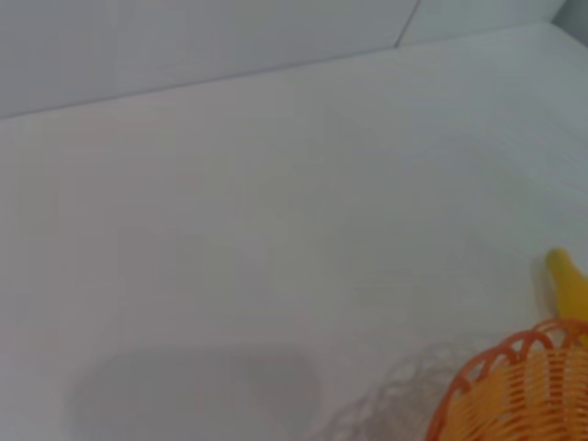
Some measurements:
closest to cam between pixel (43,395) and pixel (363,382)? Pixel (43,395)
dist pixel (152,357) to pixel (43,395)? Around 4.5 cm
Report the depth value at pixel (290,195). Around 35.0 cm
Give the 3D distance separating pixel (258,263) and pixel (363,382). Around 8.2 cm
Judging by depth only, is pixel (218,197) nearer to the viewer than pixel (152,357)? No
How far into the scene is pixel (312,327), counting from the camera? Around 28.6 cm
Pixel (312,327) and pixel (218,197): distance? Around 9.7 cm
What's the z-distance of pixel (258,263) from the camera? Around 30.4 cm
